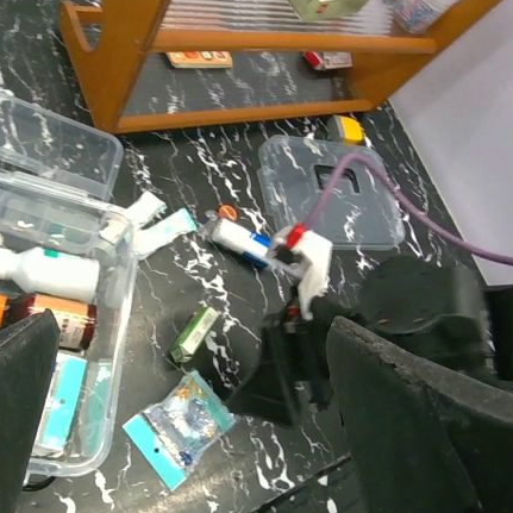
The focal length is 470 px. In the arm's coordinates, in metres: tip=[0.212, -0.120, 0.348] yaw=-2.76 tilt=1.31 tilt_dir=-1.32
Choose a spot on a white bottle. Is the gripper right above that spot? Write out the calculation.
White bottle: at (45, 271)
Spot straight below the gripper: (40, 415)
Error right in the picture ~ -0.017 m
Error up in the picture ~ 0.125 m
Picture right, in the arm's axes = (cos(yaw), sin(yaw)) = (cos(-2.76), sin(-2.76)) = (-0.928, -0.372)
Picture up, in the arm's axes = (-sin(yaw), cos(yaw)) = (0.372, -0.928)
Move = error right * picture right + error up * picture up = -0.017 * (-0.928, -0.372) + 0.125 * (0.372, -0.928) = (0.062, -0.110) m
New position = tip + move = (0.212, -0.120) + (0.062, -0.110) = (0.274, -0.230) m
Length of the move = sqrt(0.062**2 + (-0.110)**2) = 0.126 m
Lined up (within 0.02 m)? 0.126 >= 0.02, so no
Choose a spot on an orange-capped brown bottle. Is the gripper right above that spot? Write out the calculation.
Orange-capped brown bottle: at (75, 317)
Spot straight below the gripper: (40, 415)
Error right in the picture ~ 0.014 m
Error up in the picture ~ 0.084 m
Picture right, in the arm's axes = (cos(yaw), sin(yaw)) = (cos(-2.76), sin(-2.76)) = (-0.928, -0.372)
Picture up, in the arm's axes = (-sin(yaw), cos(yaw)) = (0.372, -0.928)
Move = error right * picture right + error up * picture up = 0.014 * (-0.928, -0.372) + 0.084 * (0.372, -0.928) = (0.018, -0.083) m
New position = tip + move = (0.212, -0.120) + (0.018, -0.083) = (0.230, -0.203) m
Length of the move = sqrt(0.018**2 + (-0.083)**2) = 0.085 m
Lined up (within 0.02 m)? 0.085 >= 0.02, so no
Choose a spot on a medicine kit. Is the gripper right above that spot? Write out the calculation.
Medicine kit: at (11, 180)
Spot straight below the gripper: (40, 415)
Error right in the picture ~ -0.061 m
Error up in the picture ~ 0.167 m
Picture right, in the arm's axes = (cos(yaw), sin(yaw)) = (cos(-2.76), sin(-2.76)) = (-0.928, -0.372)
Picture up, in the arm's axes = (-sin(yaw), cos(yaw)) = (0.372, -0.928)
Move = error right * picture right + error up * picture up = -0.061 * (-0.928, -0.372) + 0.167 * (0.372, -0.928) = (0.119, -0.132) m
New position = tip + move = (0.212, -0.120) + (0.119, -0.132) = (0.331, -0.252) m
Length of the move = sqrt(0.119**2 + (-0.132)**2) = 0.178 m
Lined up (within 0.02 m)? 0.178 >= 0.02, so no
